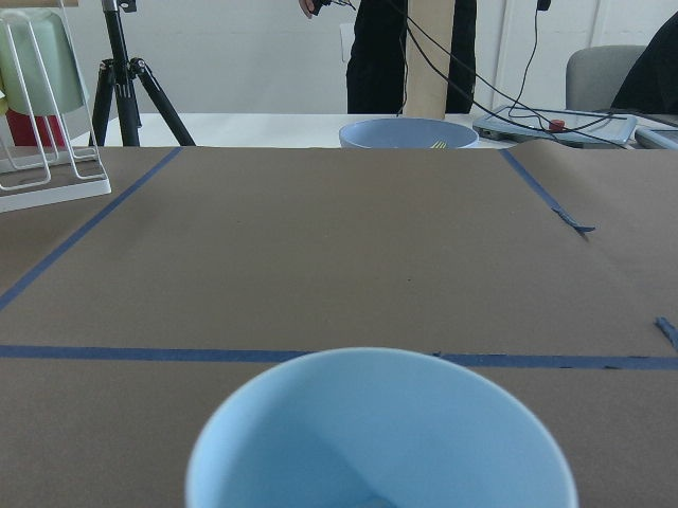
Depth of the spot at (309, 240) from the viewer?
38.8 cm
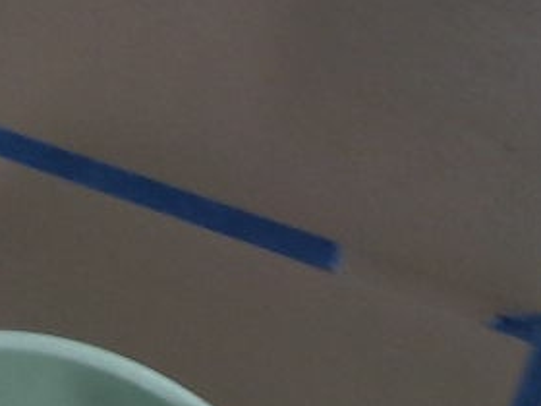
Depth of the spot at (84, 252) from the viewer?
30.0 cm
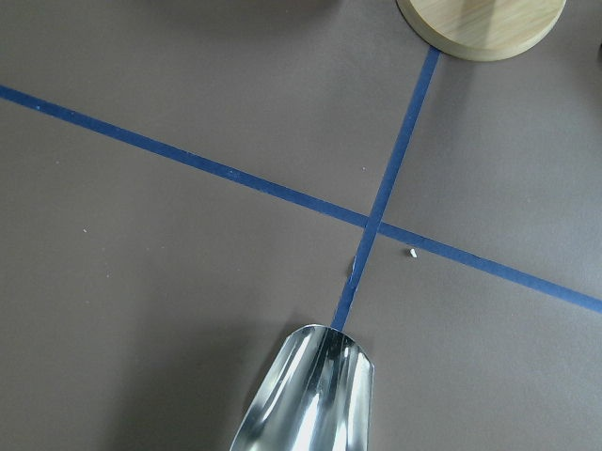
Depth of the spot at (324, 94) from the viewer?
35.7 cm
